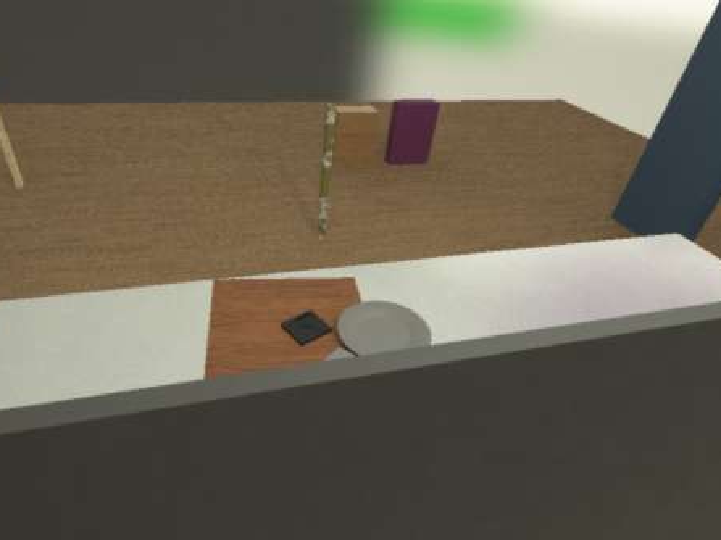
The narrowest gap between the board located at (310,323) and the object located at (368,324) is 1.1 cm.
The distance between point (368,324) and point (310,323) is 13.0 cm.
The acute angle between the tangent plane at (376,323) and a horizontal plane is 2 deg.
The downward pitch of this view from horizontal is 33 deg.
